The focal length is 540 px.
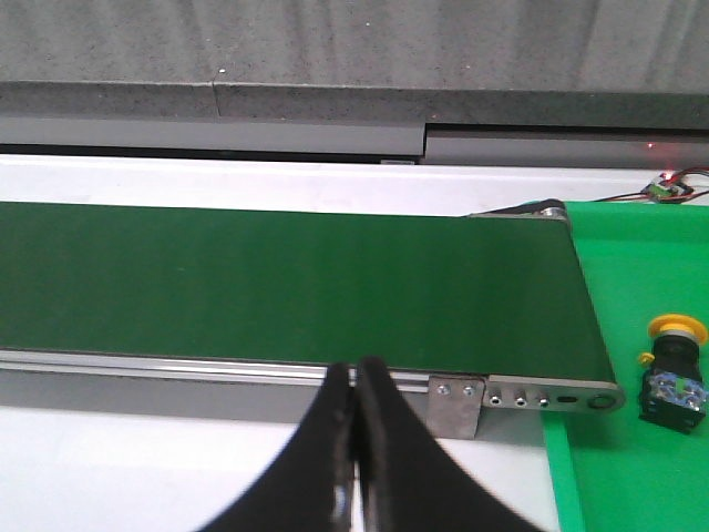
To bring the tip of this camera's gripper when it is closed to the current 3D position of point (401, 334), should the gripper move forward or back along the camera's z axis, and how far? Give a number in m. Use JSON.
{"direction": "forward", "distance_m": 0.241}

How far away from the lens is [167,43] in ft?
2.099

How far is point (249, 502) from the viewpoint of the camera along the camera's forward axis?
6.7cm

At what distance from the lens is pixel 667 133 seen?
59.3cm

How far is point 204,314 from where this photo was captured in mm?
375

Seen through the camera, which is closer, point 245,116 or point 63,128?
point 245,116

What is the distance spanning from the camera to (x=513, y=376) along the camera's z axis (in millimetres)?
333

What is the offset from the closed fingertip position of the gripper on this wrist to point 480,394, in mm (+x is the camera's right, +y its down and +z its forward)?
(77, 55, 222)

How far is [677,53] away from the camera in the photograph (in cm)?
59.1

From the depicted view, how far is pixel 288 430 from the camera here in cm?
39.0

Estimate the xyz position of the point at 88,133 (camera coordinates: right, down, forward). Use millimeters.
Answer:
(-303, -138, 635)

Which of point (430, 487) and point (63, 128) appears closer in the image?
point (430, 487)

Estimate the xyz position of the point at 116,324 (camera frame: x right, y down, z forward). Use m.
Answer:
(-0.158, 0.048, 0.371)

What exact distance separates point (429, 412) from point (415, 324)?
0.192 feet

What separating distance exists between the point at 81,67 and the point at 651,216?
59.9 centimetres

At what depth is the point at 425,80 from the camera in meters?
0.559

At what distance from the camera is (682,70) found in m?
0.563

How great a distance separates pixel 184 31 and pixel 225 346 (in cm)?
46.9

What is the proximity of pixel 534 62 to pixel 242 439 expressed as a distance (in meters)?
0.472

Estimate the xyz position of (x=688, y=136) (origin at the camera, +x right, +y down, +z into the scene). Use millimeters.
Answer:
(358, -123, 584)

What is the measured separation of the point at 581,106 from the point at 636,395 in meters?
0.288

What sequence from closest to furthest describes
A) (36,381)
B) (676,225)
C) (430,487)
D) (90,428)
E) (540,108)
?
(430,487), (90,428), (36,381), (676,225), (540,108)

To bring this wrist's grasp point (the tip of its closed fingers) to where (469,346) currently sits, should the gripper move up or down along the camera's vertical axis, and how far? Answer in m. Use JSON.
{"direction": "down", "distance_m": 0.027}

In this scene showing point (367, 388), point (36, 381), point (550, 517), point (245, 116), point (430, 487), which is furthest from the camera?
point (245, 116)

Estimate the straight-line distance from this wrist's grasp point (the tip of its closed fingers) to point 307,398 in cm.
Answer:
30.4

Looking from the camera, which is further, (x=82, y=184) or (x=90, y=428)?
(x=82, y=184)

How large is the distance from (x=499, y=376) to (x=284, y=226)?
0.664 feet
